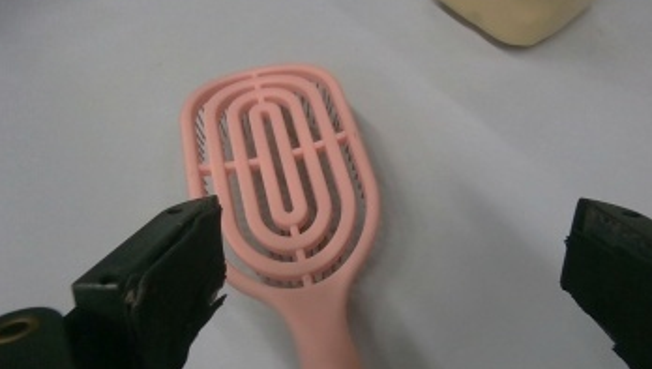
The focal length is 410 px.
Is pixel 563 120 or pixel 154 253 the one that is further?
pixel 563 120

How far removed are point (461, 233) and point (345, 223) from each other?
62 millimetres

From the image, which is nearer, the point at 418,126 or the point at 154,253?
the point at 154,253

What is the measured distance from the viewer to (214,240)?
8.9 centimetres

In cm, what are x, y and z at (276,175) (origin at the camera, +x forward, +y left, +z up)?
(17.3, 2.0, 0.4)

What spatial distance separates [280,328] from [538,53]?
0.681 feet

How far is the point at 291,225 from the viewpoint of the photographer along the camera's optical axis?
0.159 metres

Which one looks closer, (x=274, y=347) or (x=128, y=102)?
(x=274, y=347)

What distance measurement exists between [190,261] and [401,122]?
159 millimetres

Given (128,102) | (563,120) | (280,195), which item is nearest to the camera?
(280,195)

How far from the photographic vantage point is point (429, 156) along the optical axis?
205 millimetres

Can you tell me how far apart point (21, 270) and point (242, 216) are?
106mm

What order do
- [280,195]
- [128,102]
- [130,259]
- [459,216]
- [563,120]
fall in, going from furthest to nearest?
[128,102], [563,120], [459,216], [280,195], [130,259]

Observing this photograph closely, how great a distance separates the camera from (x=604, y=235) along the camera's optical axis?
0.076 m

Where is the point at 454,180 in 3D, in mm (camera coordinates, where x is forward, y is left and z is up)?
(198, -64, 2)

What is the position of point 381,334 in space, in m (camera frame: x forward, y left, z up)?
(0.167, -0.023, -0.063)

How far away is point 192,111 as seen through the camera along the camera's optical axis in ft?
0.619

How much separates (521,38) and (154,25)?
0.219m

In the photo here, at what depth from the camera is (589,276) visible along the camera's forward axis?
79mm

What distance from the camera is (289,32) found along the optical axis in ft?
0.826

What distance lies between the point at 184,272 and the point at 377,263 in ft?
0.381

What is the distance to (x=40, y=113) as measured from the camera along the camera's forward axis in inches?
9.27

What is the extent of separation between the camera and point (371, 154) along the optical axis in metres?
0.208
